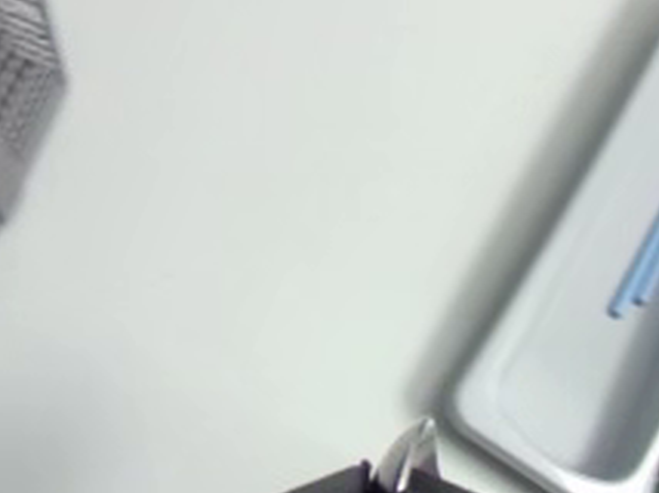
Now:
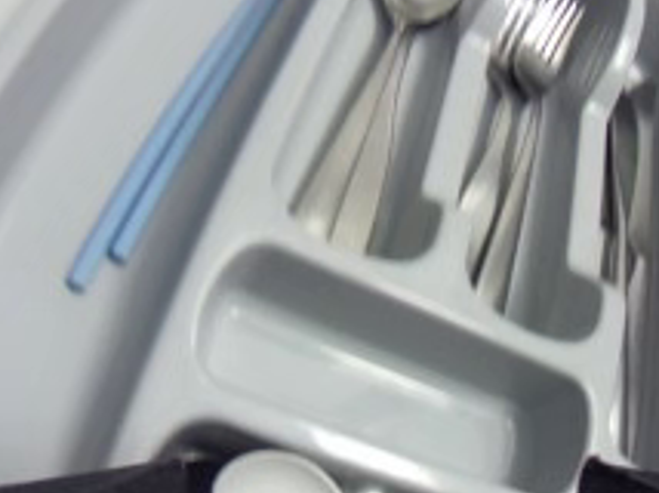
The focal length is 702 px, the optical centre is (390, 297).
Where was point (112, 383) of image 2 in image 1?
[628, 379]
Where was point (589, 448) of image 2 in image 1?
out of view
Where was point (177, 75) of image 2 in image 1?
out of view
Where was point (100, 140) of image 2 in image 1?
[624, 217]
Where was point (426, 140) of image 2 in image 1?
out of view
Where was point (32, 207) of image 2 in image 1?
[584, 254]
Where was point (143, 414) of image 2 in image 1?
out of view
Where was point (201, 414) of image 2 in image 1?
out of view
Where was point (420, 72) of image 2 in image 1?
out of view
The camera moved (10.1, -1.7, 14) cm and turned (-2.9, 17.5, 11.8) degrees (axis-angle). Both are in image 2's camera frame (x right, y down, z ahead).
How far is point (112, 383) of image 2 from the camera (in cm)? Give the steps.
In image 1: (628, 379)
Lens distortion: too large to triangulate
Depth ≈ 20.0 cm
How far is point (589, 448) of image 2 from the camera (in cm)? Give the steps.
In image 1: out of view, so can't triangulate
Depth ≈ 21.5 cm
